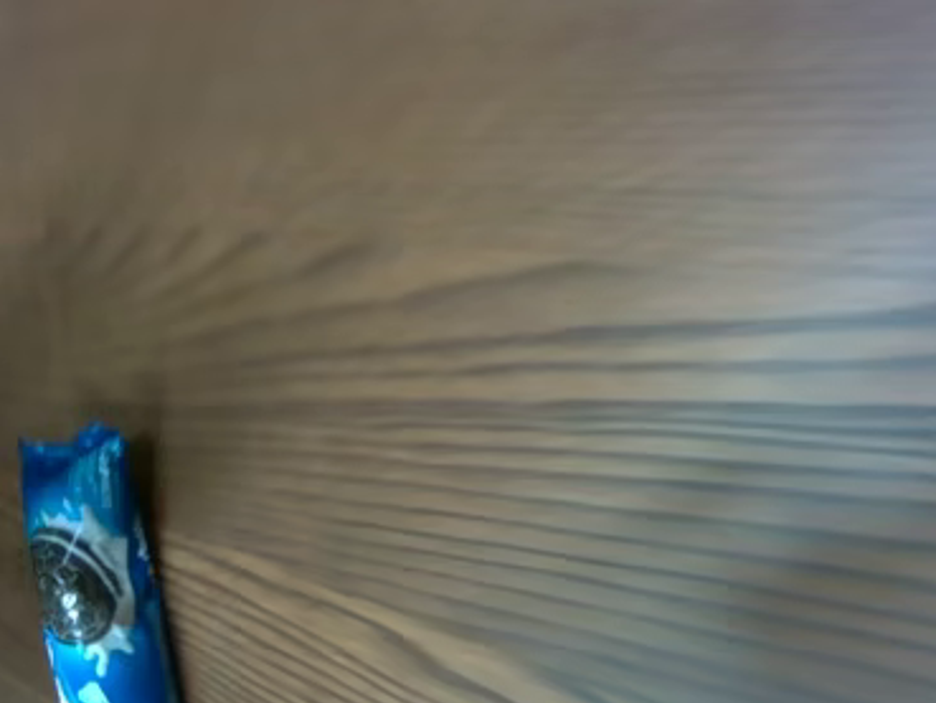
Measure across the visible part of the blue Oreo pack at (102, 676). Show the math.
True size: about 4.1 cm
Edges: (56, 685), (168, 664)
Size in the image = sqrt((168 - 56)^2 + (685 - 664)^2) = 114 px
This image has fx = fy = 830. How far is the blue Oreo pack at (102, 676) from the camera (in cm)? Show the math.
Depth = focal length * true size / size in the image = 830 * 4.1 / 114 = 29.9 cm
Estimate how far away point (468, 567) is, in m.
0.257
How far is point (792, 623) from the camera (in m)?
0.205
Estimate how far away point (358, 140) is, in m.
0.277
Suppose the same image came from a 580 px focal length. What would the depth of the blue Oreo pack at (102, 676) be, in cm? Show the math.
Depth = focal length * true size / size in the image = 580 * 4.1 / 114 = 20.9 cm
